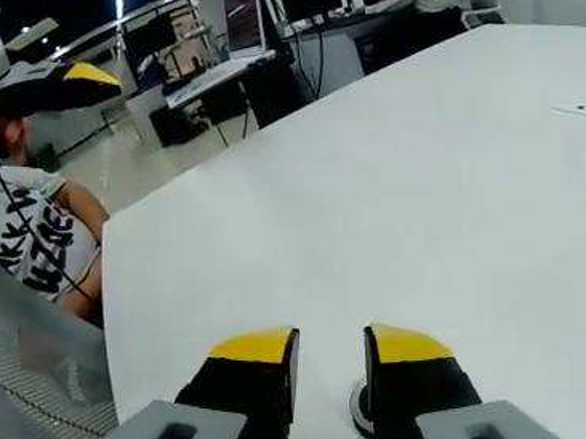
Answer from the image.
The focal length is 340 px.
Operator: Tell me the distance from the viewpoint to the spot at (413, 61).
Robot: 27.2 in
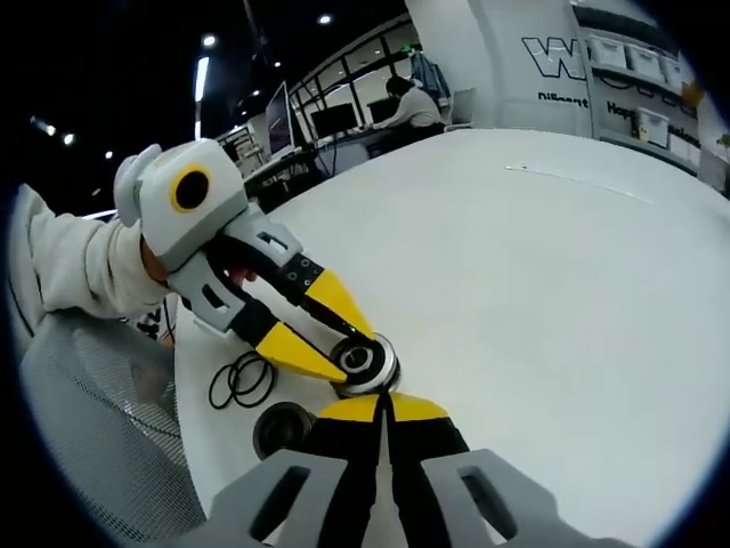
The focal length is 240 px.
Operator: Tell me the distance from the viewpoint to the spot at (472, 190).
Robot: 12.2 in
